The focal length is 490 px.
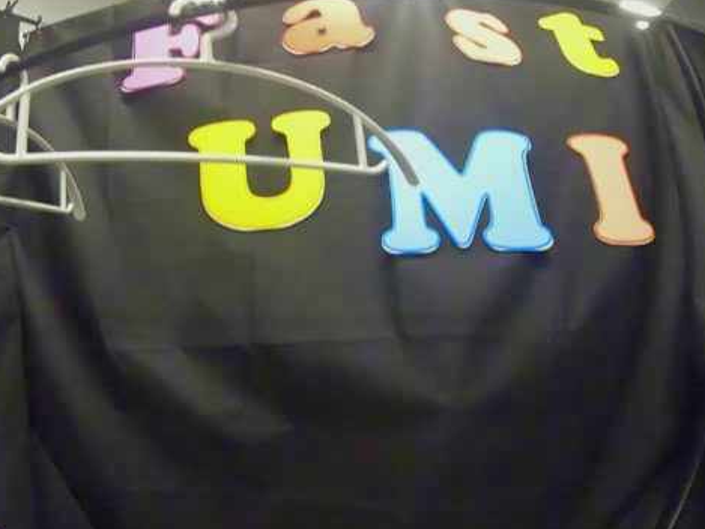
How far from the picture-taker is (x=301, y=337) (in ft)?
3.039

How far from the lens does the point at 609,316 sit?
36.40 inches

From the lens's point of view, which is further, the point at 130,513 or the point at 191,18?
the point at 130,513

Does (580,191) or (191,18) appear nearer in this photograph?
(191,18)

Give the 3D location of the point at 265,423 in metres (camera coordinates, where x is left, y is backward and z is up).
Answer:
(0.167, -0.895, -0.355)

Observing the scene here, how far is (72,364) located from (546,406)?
1.046 m

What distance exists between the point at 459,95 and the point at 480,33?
26.0 cm

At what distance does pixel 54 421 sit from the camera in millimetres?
900

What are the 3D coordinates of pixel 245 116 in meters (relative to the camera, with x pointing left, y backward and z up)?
(0.217, -1.036, 0.388)

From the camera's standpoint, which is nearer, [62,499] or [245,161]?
[245,161]

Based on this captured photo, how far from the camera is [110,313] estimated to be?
95.2 centimetres

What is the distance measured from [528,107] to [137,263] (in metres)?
0.974

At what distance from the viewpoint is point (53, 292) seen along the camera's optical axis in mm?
969

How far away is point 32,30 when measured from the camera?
1.105 m

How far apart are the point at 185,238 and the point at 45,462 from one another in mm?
706

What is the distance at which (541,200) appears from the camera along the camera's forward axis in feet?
3.190

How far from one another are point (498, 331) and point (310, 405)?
0.409 m

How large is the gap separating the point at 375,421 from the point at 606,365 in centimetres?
52.8

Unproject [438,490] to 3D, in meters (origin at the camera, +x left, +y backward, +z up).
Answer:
(-0.201, -0.885, -0.506)

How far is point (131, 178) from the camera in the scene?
3.312ft

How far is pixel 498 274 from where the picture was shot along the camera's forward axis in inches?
37.07
